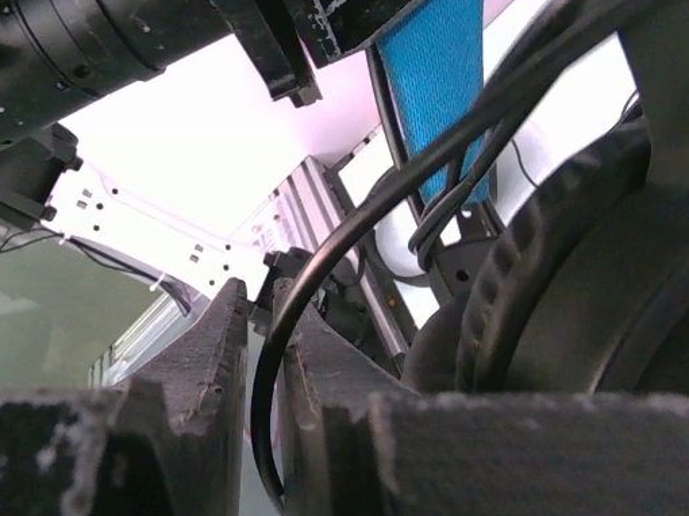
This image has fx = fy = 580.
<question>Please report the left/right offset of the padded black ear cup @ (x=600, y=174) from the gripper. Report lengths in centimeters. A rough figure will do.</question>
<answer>Looks like 6 cm right.</answer>
